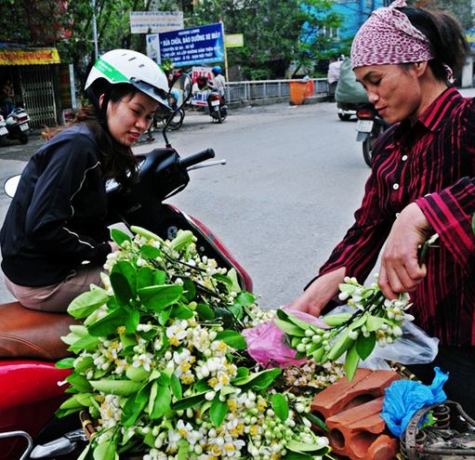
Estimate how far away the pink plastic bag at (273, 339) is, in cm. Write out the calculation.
Endpoints: (242, 333), (325, 326)
Actual span ≈ 20.1 cm
Apparent span = √((325 - 242)² + (333 - 326)²) = 83 px
Focal length ≈ 650 px
Depth = focal length · actual span / apparent span = 650 · 20.1 / 83 = 157.4 cm
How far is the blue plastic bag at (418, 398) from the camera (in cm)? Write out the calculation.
Endpoints: (386, 425), (448, 374)
Actual span ≈ 18.1 cm
Apparent span = √((448 - 386)² + (425 - 374)²) = 80 px
Depth = focal length · actual span / apparent span = 650 · 18.1 / 80 = 147.1 cm
